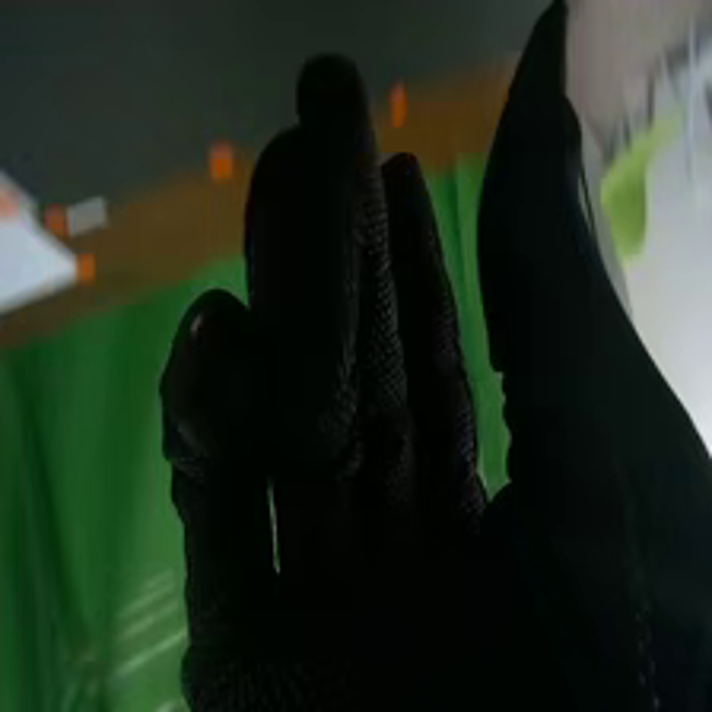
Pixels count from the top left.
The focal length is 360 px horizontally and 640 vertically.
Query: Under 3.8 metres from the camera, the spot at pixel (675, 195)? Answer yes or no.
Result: yes
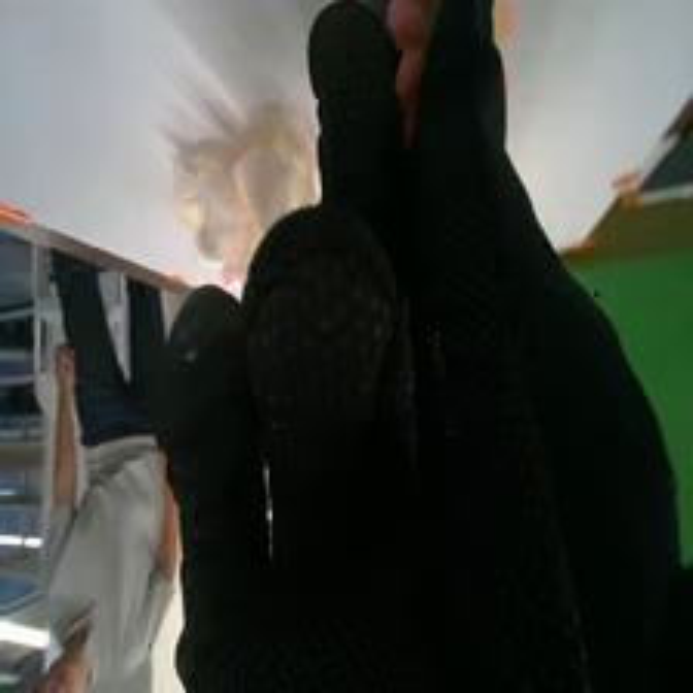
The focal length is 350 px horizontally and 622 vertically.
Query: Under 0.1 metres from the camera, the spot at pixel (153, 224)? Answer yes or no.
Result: no
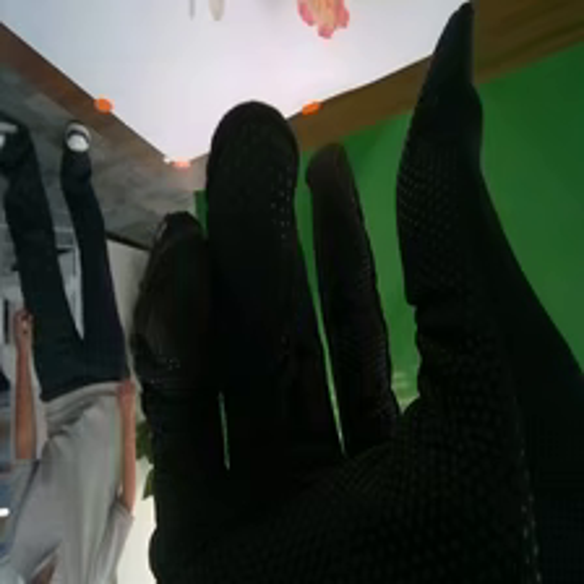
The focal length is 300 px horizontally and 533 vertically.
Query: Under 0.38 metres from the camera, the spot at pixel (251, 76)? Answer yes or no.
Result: yes
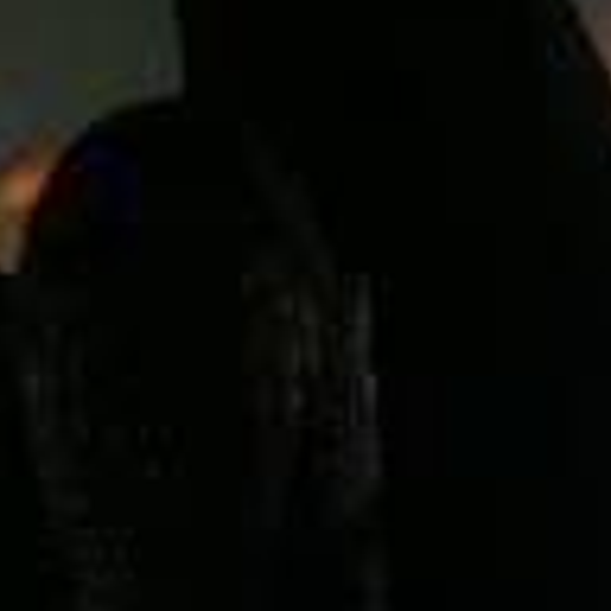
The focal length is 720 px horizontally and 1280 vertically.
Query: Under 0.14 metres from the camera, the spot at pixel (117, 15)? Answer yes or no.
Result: no
